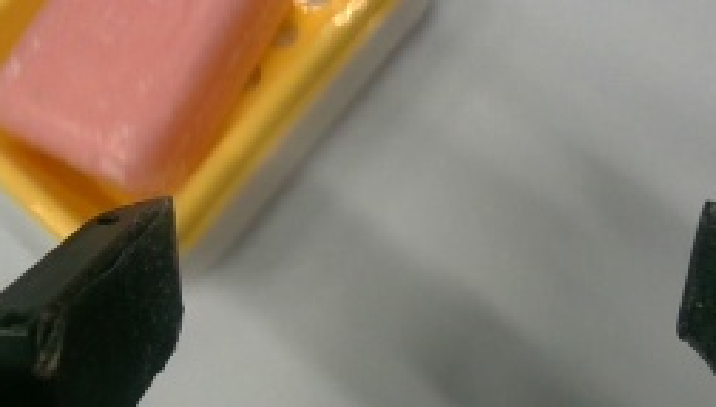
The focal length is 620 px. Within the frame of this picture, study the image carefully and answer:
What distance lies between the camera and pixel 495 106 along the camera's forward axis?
0.600 ft

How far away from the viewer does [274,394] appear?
0.549ft

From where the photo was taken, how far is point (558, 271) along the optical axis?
16.7 cm

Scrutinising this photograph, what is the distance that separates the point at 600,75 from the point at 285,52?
3.68 inches

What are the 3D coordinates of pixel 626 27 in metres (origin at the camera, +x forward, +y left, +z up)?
(0.185, -0.081, 0.053)

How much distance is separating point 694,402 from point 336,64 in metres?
0.12

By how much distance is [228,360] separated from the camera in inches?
6.75

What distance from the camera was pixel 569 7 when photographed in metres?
0.19

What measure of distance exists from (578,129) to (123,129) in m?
0.12

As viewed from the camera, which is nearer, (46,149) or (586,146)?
(46,149)

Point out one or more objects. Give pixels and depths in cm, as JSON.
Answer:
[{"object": "soap", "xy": [137, 35], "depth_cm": 15.5}]

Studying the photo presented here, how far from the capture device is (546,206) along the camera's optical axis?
17.2cm

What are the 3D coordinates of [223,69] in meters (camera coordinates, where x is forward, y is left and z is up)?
(0.156, 0.034, 0.034)

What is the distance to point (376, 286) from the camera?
0.17m

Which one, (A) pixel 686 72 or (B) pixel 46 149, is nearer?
(B) pixel 46 149

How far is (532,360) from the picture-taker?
0.16 m

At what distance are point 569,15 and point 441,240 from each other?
0.266 feet
